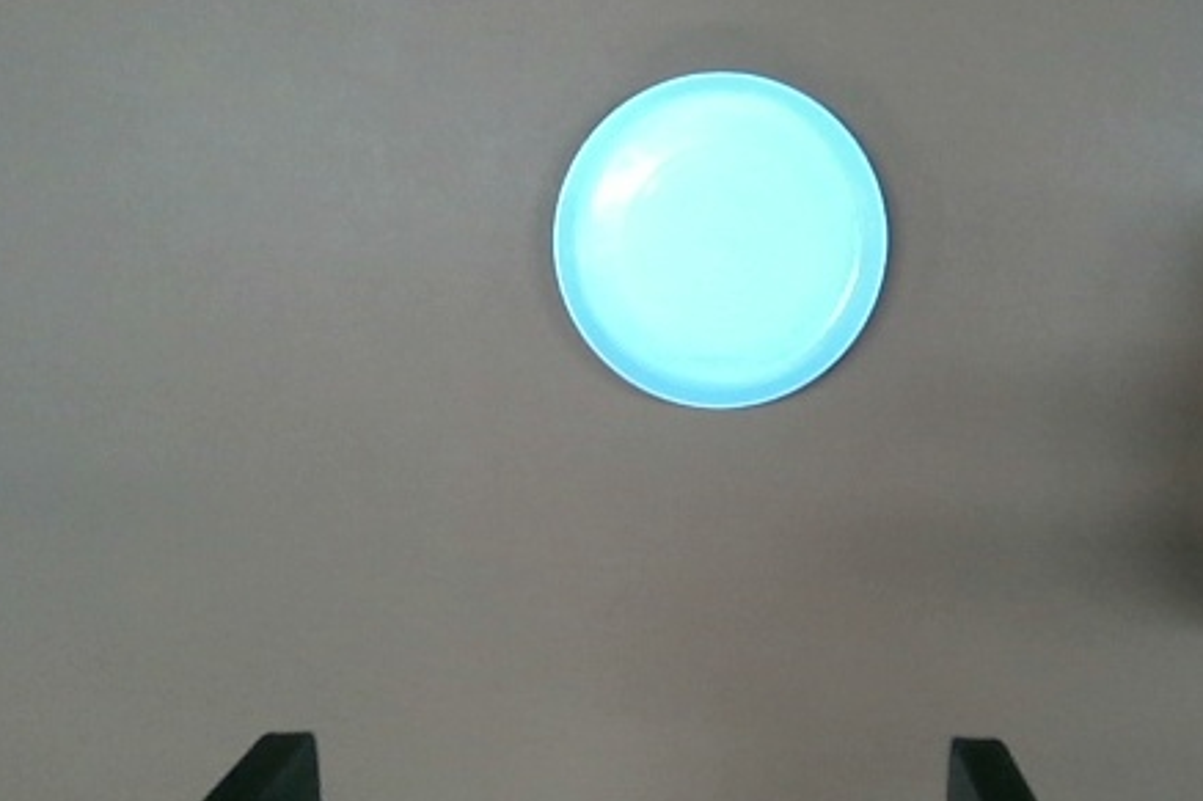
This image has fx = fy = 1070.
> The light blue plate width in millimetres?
~185 mm.
